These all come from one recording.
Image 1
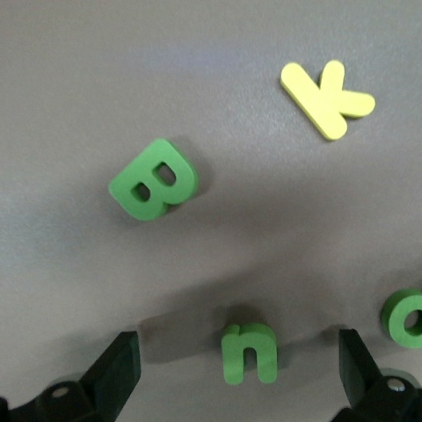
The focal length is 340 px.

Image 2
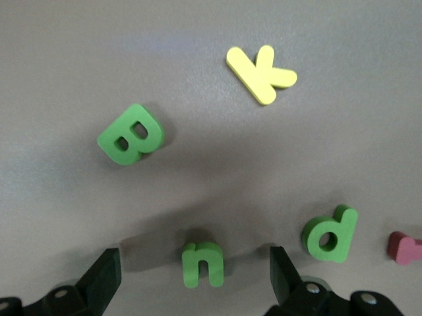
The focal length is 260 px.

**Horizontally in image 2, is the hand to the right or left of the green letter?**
Right

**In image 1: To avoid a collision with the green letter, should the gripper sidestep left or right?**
Right

